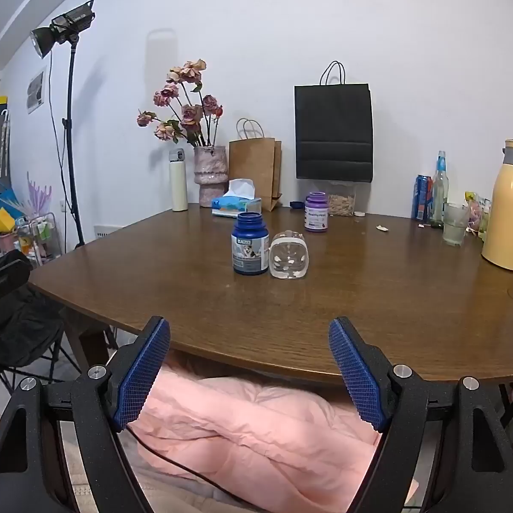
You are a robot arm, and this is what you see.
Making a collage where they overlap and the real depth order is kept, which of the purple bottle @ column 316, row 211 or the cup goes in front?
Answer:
the cup
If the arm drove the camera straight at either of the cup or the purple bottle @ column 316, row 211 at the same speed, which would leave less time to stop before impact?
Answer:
the cup
